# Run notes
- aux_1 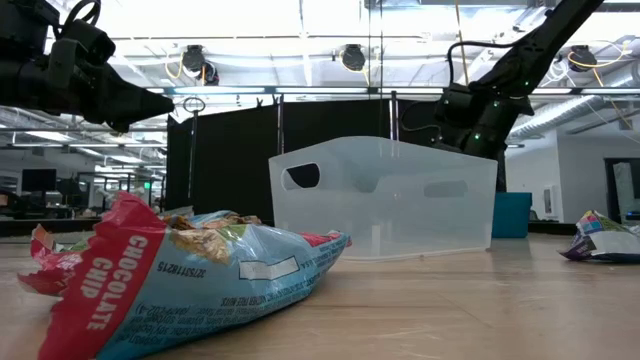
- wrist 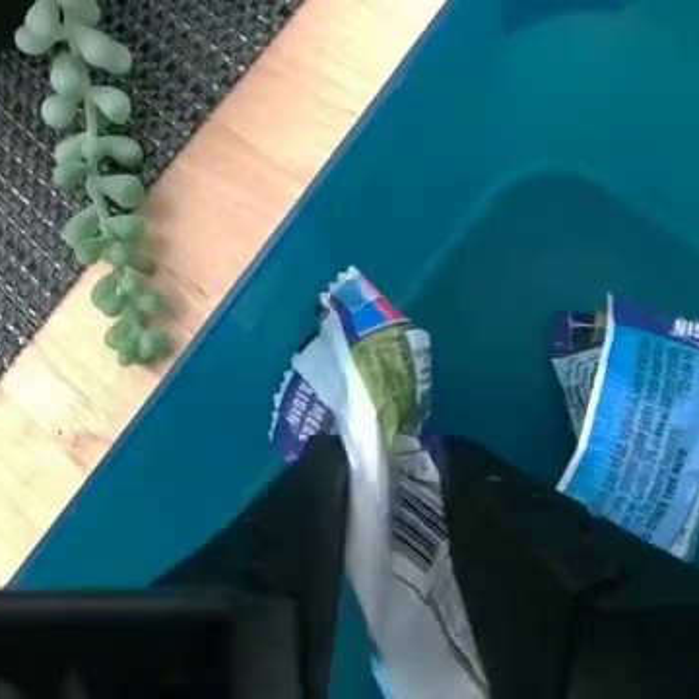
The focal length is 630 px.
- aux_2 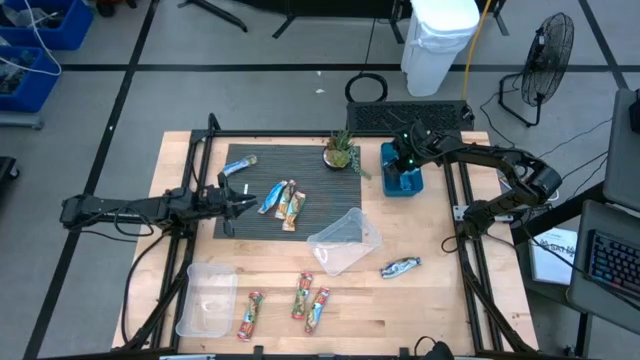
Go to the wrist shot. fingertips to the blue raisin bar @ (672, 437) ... 4.7 cm
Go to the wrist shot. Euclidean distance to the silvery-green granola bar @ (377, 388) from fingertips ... 1.5 cm
